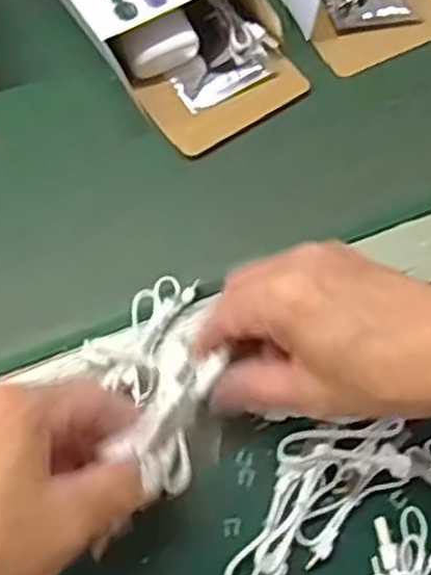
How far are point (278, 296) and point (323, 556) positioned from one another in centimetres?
13.1

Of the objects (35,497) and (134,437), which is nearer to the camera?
(35,497)

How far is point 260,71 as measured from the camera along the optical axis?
17.91 inches

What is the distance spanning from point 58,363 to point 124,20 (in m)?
0.191

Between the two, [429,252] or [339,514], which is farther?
[429,252]

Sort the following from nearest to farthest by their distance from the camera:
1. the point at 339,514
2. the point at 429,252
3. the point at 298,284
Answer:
1. the point at 298,284
2. the point at 339,514
3. the point at 429,252

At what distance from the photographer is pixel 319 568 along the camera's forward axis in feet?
1.157

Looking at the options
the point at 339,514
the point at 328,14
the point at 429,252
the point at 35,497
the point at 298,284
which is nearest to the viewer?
the point at 35,497

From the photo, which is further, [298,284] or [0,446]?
[298,284]

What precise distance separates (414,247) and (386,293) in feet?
0.435

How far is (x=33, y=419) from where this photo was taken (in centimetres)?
27.8

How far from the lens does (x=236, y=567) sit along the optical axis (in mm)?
349

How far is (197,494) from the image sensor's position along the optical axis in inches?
14.31

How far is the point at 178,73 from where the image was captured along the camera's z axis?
0.462m

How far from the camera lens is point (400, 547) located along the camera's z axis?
1.172ft

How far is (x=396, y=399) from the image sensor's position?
0.951 ft

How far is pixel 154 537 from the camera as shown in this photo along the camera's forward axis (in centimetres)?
36.2

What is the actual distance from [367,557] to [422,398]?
4.13 inches

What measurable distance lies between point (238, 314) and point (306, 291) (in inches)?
1.38

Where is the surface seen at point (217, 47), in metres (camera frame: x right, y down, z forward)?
(0.001, -0.154, 0.471)

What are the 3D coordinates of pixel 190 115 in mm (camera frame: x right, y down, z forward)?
(-15, -104, 448)

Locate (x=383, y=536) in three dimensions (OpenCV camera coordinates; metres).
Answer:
(0.078, 0.113, 0.355)

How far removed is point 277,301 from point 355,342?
35 mm
